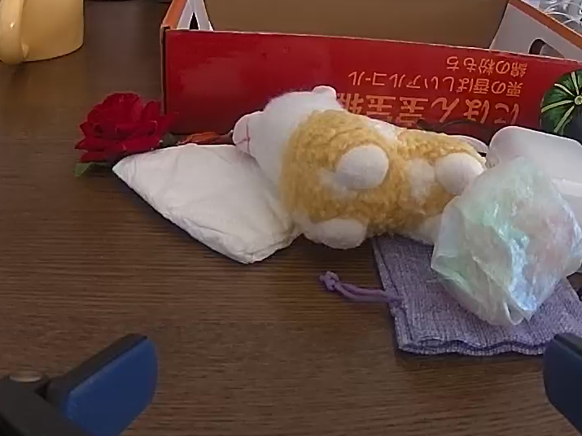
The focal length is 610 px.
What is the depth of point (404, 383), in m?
0.22
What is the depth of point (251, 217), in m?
0.29
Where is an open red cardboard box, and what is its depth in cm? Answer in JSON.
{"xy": [356, 78], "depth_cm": 38.1}
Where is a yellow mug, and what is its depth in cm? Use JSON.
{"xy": [34, 13], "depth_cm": 46.4}
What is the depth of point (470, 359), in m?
0.24
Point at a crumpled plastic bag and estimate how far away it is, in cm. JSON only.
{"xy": [510, 241], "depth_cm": 22.6}
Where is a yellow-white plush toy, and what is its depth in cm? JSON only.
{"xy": [356, 167], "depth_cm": 25.7}
